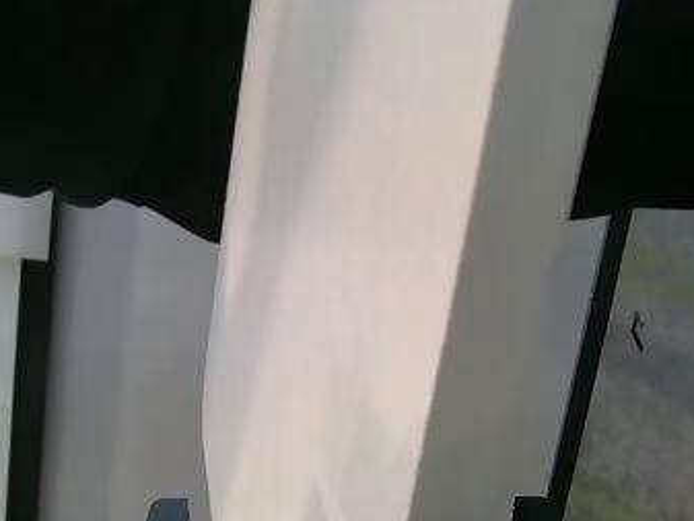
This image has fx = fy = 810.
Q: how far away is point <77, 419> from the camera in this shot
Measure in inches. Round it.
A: 55
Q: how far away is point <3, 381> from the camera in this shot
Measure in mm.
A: 1342
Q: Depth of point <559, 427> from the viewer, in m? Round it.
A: 1.65
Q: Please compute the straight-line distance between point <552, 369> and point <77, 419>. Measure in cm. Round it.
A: 92
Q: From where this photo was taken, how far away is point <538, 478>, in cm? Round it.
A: 167
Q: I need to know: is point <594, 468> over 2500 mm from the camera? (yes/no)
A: No.
